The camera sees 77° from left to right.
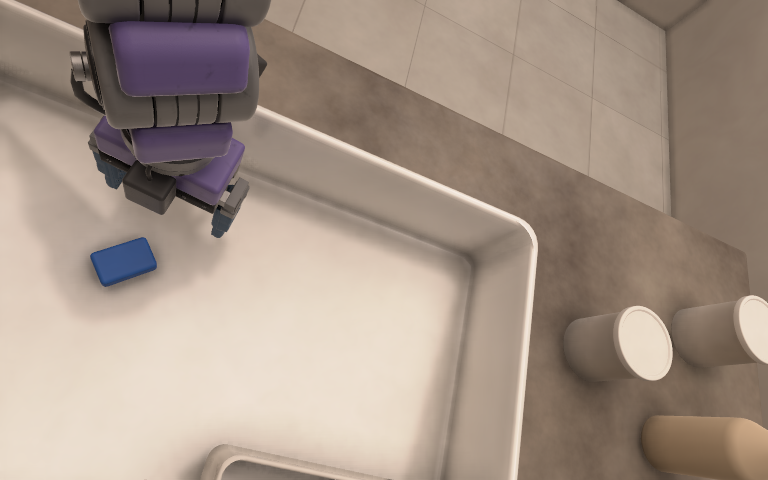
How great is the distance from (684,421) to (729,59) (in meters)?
2.270

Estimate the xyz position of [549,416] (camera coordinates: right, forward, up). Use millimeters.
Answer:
(221, 644, -235)

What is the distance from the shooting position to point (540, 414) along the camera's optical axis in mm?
639

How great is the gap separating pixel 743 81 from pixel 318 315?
2430mm

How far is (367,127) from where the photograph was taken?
664mm

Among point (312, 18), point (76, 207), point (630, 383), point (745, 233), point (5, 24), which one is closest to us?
point (5, 24)

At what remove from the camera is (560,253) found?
2.422 ft

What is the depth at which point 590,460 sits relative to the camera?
0.649 m

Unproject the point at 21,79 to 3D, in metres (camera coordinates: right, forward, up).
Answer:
(-0.369, 0.491, 0.163)

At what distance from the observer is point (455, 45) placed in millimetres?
2006

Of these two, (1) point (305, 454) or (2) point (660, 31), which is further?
(2) point (660, 31)

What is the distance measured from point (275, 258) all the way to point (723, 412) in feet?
2.471

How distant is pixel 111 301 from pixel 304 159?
23.7cm

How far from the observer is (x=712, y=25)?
241.0cm

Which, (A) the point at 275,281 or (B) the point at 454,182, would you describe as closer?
(A) the point at 275,281

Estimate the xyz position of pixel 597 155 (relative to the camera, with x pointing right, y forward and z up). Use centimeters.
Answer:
(95.5, 216.0, 37.8)

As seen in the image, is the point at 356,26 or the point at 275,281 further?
the point at 356,26

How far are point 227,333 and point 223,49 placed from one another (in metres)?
0.334

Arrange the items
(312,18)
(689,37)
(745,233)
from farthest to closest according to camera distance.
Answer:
1. (689,37)
2. (745,233)
3. (312,18)

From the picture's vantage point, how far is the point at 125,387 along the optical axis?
45.6 centimetres

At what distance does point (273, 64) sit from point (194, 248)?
273mm

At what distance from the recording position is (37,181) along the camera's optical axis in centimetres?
47.7

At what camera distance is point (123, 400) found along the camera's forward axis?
452 mm
